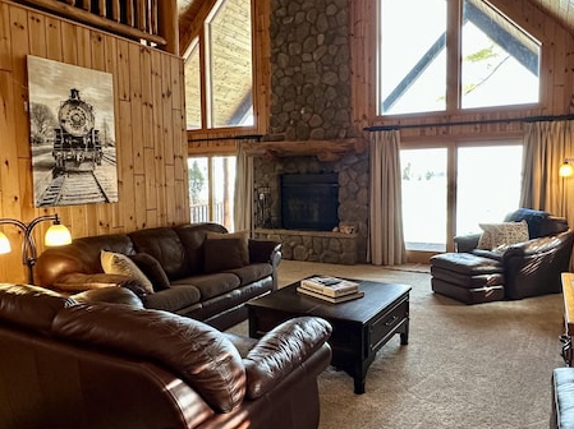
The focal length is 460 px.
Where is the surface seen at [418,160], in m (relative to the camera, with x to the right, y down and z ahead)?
(1.92, -0.79, 6.59)

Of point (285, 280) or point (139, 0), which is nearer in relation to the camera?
point (139, 0)

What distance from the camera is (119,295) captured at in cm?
268

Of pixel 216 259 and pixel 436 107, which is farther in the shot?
pixel 436 107

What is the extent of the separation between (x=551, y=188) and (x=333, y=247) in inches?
120

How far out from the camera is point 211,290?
3.96 m

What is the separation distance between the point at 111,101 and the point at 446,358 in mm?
3614

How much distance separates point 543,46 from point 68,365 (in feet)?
20.5

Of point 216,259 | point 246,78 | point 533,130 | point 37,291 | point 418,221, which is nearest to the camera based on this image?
point 37,291

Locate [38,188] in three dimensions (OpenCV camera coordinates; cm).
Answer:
(-193, -21, 378)

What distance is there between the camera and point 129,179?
15.0ft

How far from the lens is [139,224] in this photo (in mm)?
4687

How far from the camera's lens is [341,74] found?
691 centimetres

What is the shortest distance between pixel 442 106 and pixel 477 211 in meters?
1.54

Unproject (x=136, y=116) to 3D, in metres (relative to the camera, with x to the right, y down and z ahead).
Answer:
(-1.46, -0.96, 4.63)

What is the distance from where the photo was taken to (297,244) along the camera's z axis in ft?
23.5

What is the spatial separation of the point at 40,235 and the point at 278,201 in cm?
415

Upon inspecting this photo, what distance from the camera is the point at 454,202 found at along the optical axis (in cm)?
636

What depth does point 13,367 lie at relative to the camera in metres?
1.87

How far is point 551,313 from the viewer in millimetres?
4223

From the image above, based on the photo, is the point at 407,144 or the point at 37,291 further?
the point at 407,144

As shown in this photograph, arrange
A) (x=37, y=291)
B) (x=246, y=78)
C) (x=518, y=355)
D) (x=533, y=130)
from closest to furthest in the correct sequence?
(x=37, y=291) < (x=518, y=355) < (x=533, y=130) < (x=246, y=78)

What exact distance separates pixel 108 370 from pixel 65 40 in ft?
11.1
